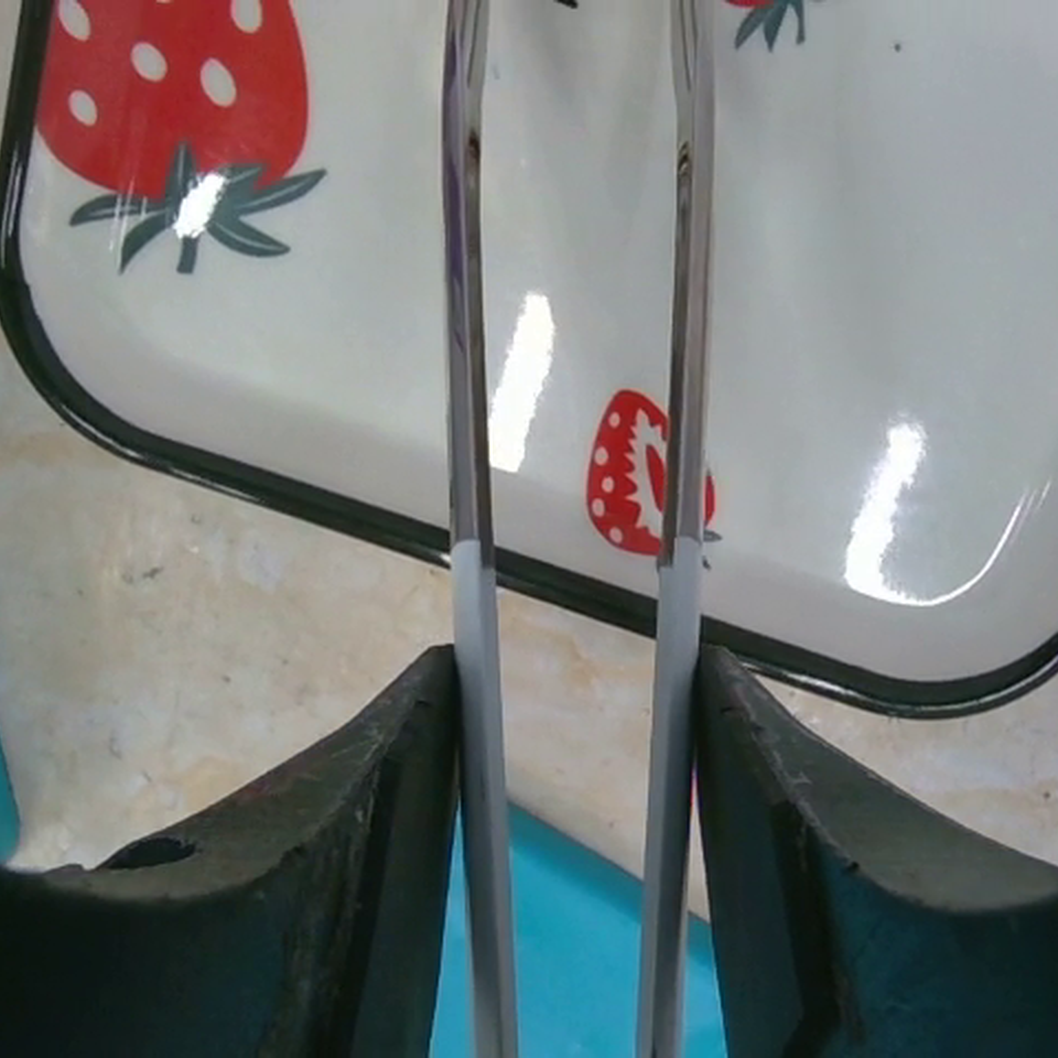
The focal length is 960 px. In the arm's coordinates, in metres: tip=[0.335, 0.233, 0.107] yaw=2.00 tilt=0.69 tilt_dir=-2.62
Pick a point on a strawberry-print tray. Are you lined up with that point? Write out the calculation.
Strawberry-print tray: pixel (1023, 175)
Going straight down, the gripper lands at: (612, 557)
Gap right in the picture ≈ 0.088 m
Gap up in the picture ≈ 0.087 m
Picture right, in the arm's axes = (cos(yaw), sin(yaw)) = (cos(2.00), sin(2.00)) = (-0.416, 0.909)
Picture up, in the arm's axes = (-sin(yaw), cos(yaw)) = (-0.909, -0.416)
Move = gap right * picture right + gap up * picture up = 0.088 * (-0.416, 0.909) + 0.087 * (-0.909, -0.416) = (-0.116, 0.044) m
New position = tip + move = (0.335, 0.233) + (-0.116, 0.044) = (0.219, 0.277) m
Length of the move = sqrt((-0.116)^2 + 0.044^2) = 0.124 m
Lined up (within 0.02 m)? 0.124 >= 0.02, so no
